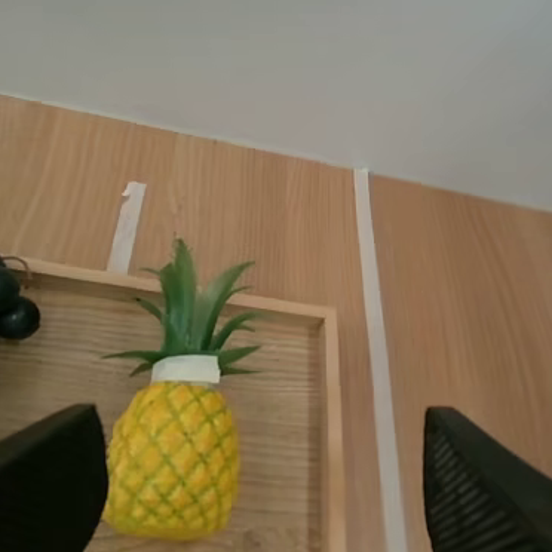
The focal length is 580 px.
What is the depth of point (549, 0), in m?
0.36
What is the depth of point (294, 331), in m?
0.34
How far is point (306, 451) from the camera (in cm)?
30.4
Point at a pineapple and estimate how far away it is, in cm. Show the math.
Position in the image: (172, 448)
Edge pixels: (156, 535), (194, 269)
Size in the image = sqrt((194 - 156)^2 + (535 - 269)^2) = 269 px
True size: about 11.6 cm
Distance from the camera = focal length * true size / size in the image = 580 * 11.6 / 269 = 25.0 cm
